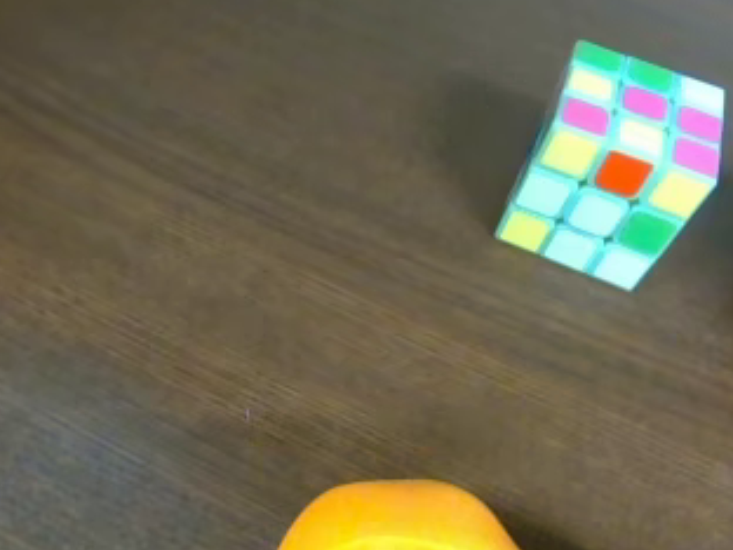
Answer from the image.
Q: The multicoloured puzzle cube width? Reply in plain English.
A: Approximately 2.2 inches.
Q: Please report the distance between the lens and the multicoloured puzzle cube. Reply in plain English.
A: The depth is 10.1 inches.
